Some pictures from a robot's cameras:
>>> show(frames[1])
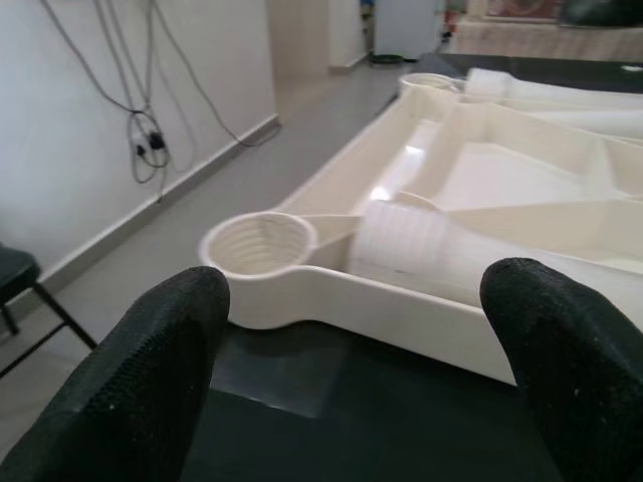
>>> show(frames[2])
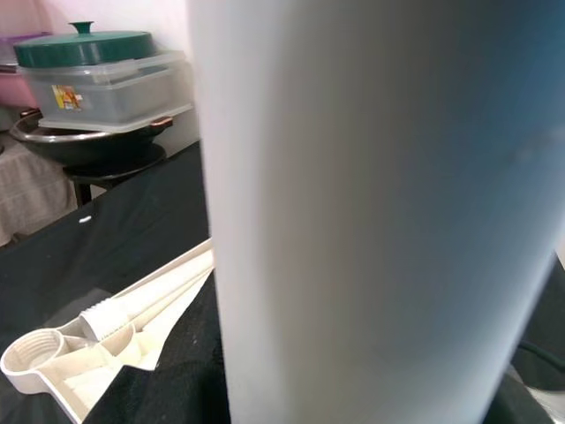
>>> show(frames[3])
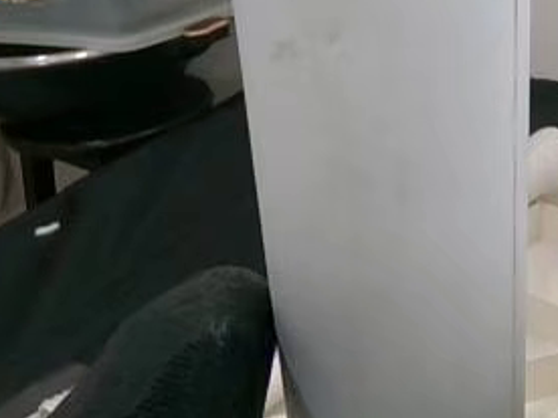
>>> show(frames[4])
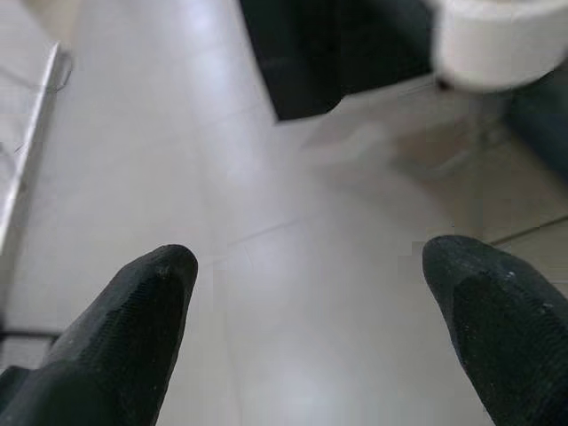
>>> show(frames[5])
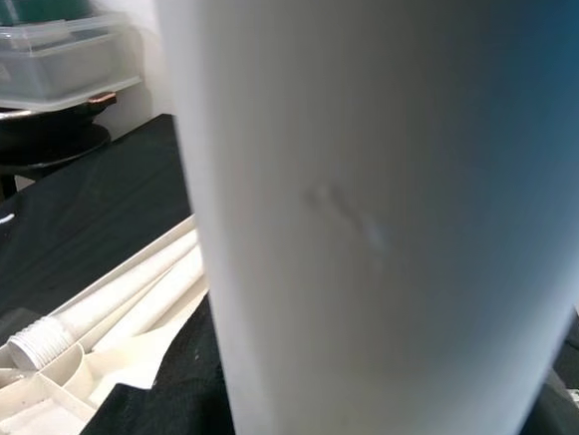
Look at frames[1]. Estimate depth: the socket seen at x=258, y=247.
Around 21.7 centimetres.
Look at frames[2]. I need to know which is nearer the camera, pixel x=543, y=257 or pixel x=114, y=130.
Looks like pixel x=543, y=257.
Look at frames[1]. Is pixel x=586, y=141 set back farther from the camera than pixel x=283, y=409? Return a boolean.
True
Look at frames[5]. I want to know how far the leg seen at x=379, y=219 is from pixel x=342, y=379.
~2.7 centimetres
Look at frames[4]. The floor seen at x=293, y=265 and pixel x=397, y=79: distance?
That's roughly 50.8 centimetres.
